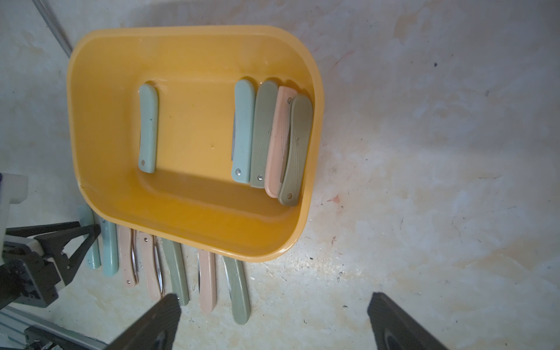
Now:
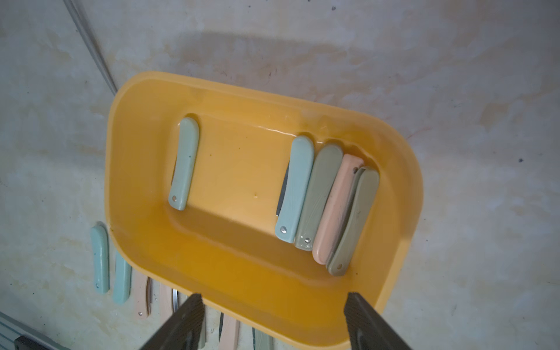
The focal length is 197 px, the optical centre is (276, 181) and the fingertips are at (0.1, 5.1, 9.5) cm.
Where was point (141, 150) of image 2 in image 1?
[103, 114]
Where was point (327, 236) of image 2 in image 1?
[274, 168]
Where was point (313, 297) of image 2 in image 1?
[269, 228]
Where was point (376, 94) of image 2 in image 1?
[302, 29]
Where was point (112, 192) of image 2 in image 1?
[76, 150]
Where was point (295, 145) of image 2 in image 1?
[237, 88]
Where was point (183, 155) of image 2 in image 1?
[145, 120]
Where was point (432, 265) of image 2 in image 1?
[375, 182]
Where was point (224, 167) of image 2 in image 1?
[183, 126]
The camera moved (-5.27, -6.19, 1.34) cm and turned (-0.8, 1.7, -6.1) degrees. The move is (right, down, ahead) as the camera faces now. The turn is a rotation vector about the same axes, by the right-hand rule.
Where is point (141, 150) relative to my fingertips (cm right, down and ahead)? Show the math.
Match in image 1: (103, 114)
Lens distortion: small
With the camera's turn undone = (103, 114) rotated by (0.8, -1.7, 6.1) degrees = (100, 90)
Shift in y = 90 - 150 = -60 px
Pixels from centre = 90 - 181 = -91 px
Depth = (focal length * move down - pixels from centre * move ahead) / shift = (197 * (-6.19) - (-91) * 1.34) / (-60) = (-1219.43 - (-121.94)) / (-60) = -1097.49 / (-60) = 18.3 cm
Right of the camera = (x - centre x) * depth / focal length = (141 - 276) * 18.3 / 197 = -12.5 cm
Down from the camera = (y - centre y) * depth / focal length = (150 - 181) * 18.3 / 197 = -2.9 cm
Offset = (right, down, depth) - fingertips = (-12.5, -2.9, 18.3) - (0.1, 5.1, 9.5) = (-12.6, -8.0, 8.8) cm
Between the fingers? no
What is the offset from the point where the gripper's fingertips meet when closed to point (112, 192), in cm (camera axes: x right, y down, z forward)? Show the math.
Match in image 1: (76, 150)
Lens distortion: small
With the camera's turn undone = (76, 150) rotated by (0.8, -1.7, 6.1) degrees = (68, 124)
Shift in y = 124 - 192 = -68 px
Pixels from centre = 124 - 181 = -57 px
Depth = (focal length * move down - pixels from centre * move ahead) / shift = (197 * (-6.19) - (-57) * 1.34) / (-68) = (-1219.43 - (-76.38)) / (-68) = -1143.05 / (-68) = 16.8 cm
Right of the camera ~ -14.1 cm
Down from the camera ~ 0.8 cm
Offset = (right, down, depth) - fingertips = (-14.1, 0.8, 16.8) - (0.1, 5.1, 9.5) = (-14.2, -4.3, 7.3) cm
Between the fingers? no
